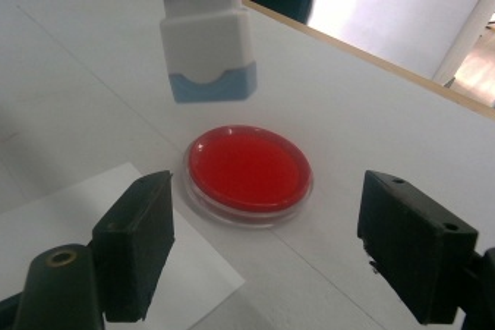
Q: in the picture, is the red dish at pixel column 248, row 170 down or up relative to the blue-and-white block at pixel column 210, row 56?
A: down
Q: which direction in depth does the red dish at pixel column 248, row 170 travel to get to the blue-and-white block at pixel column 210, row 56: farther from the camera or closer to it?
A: closer
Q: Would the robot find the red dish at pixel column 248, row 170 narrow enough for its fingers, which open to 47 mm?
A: no
